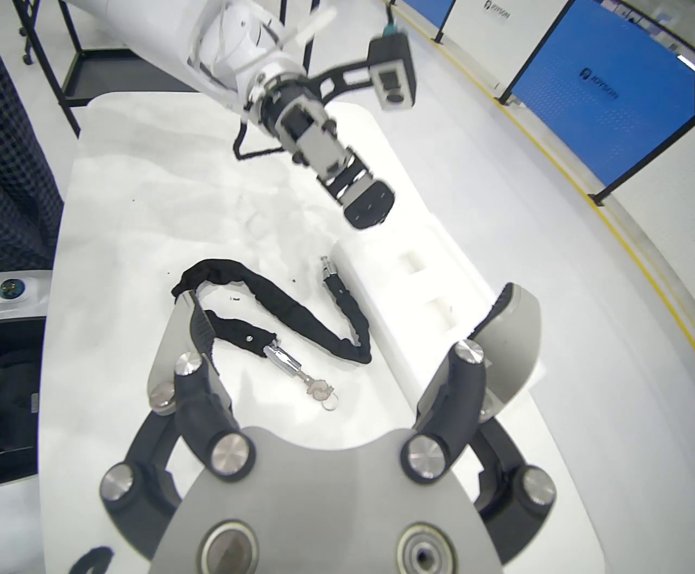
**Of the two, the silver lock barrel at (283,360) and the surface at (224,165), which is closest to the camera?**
The silver lock barrel at (283,360)

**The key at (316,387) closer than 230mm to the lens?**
Nope

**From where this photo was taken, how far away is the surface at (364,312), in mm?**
359mm

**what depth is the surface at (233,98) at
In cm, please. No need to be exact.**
28cm

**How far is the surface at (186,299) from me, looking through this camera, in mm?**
105mm

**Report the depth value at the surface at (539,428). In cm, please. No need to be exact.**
36cm

